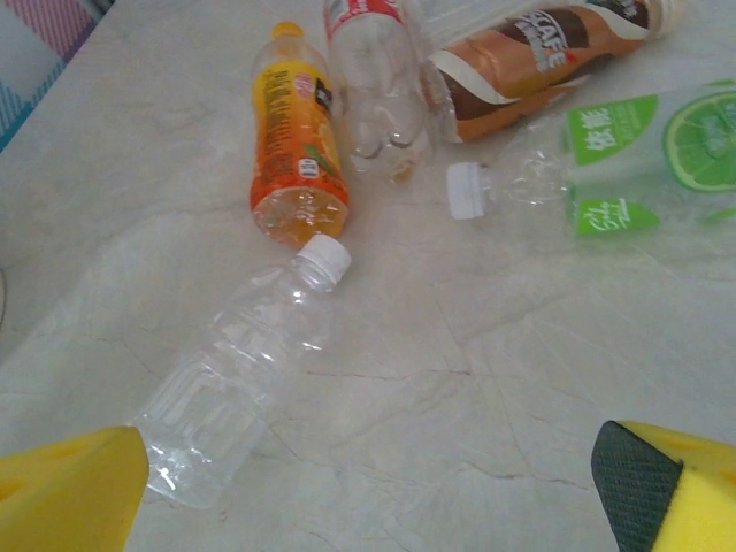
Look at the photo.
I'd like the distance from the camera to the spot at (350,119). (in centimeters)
29.1 cm
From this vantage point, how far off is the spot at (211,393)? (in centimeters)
22.7 cm
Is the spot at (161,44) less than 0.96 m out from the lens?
yep
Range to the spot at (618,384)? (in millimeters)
218 mm
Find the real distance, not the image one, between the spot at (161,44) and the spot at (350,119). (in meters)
0.389 m
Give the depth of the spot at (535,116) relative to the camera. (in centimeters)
29.6 cm
